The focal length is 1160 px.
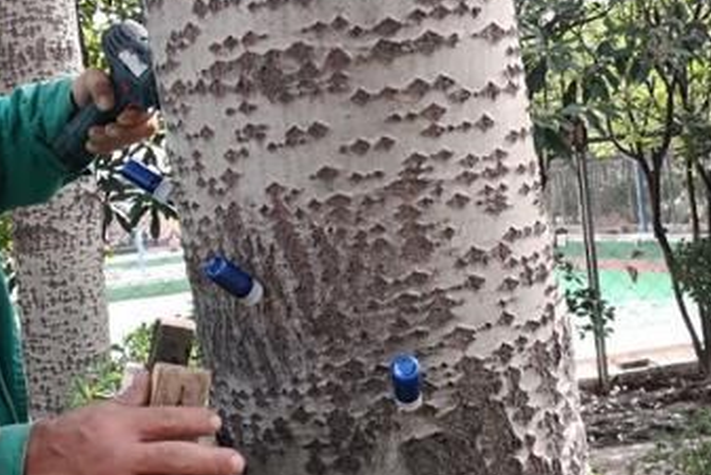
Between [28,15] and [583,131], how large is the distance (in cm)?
279

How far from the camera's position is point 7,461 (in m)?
1.17

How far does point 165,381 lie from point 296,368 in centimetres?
16

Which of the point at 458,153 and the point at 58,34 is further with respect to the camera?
the point at 58,34

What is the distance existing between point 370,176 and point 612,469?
232 inches

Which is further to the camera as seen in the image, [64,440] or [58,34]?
[58,34]

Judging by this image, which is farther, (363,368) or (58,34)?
(58,34)

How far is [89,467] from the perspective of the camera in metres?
1.14

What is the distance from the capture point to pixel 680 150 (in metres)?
8.01

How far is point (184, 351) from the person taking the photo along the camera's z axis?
4.26 ft

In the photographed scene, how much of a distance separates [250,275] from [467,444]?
0.98 ft

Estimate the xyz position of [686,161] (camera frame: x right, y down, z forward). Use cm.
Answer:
(227, -53, 812)

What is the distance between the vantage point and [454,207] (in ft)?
4.14

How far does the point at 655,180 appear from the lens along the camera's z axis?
790cm

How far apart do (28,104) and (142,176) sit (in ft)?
1.00

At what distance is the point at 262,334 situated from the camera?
130cm

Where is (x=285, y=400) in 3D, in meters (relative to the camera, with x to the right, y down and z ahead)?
(-0.08, 0.18, 1.29)

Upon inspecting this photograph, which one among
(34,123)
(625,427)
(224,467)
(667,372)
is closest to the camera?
(224,467)

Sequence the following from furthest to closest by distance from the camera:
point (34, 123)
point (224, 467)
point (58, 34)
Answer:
point (58, 34) > point (34, 123) > point (224, 467)

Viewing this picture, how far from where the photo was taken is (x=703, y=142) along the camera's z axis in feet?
24.9

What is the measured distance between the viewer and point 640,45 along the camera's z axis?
4939 mm

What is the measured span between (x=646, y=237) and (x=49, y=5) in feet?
34.3

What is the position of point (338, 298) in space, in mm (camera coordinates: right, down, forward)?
(-19, 66, 1258)
